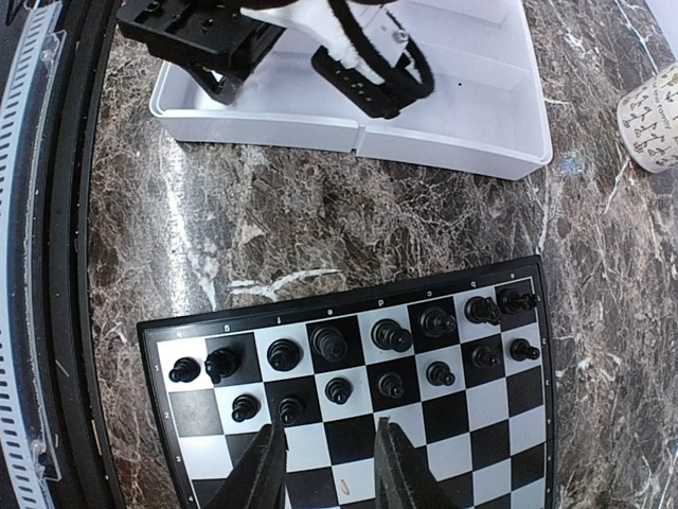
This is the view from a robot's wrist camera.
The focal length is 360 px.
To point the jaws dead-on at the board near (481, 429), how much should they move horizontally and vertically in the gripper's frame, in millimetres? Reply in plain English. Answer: To center the board near (481, 429) on the tool axis, the gripper moves 103 millimeters to the right and 112 millimeters down.
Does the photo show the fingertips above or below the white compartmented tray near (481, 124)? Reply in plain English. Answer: The fingertips appear below the white compartmented tray near (481, 124) in the photo.
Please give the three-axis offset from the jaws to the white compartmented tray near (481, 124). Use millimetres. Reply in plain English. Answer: Head 117 millimeters to the right, 70 millimeters up and 210 millimeters forward.
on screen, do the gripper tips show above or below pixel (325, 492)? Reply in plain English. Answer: In the image, the gripper tips are above pixel (325, 492).
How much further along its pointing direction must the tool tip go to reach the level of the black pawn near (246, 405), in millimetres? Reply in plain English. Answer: Still 80 millimeters.
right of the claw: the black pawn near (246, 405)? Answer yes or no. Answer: No.
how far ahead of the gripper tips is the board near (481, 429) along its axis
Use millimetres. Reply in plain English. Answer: Roughly 80 millimeters ahead of the tips.
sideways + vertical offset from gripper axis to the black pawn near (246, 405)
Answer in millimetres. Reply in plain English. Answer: To center the black pawn near (246, 405) on the tool axis, the gripper moves 50 millimeters to the left and 80 millimeters down.
